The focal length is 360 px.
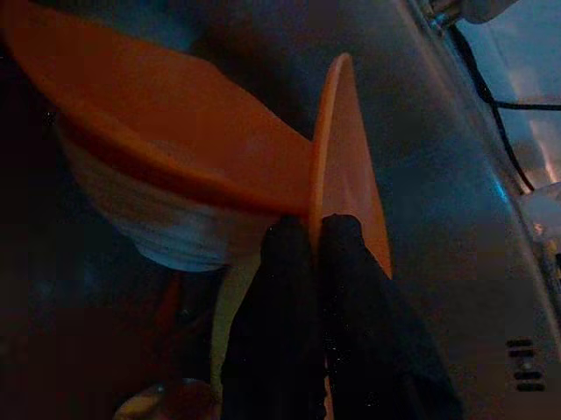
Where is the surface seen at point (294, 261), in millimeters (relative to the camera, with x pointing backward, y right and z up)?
(-72, 3, -9)

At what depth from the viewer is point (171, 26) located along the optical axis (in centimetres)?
24.7

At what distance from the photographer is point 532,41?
1.141ft

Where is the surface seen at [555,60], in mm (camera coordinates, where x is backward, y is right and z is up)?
(-357, 281, 160)

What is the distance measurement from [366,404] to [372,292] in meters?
0.02

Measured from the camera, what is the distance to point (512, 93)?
38.5 centimetres

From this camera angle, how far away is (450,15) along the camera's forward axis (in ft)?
0.96

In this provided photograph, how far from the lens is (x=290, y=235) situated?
0.263 ft

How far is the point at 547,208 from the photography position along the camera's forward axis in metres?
0.36

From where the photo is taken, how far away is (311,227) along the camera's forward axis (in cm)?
9.0

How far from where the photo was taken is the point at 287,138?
0.19m

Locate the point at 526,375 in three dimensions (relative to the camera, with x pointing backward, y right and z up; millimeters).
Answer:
(-324, 226, -148)

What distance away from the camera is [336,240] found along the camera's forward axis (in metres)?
0.08
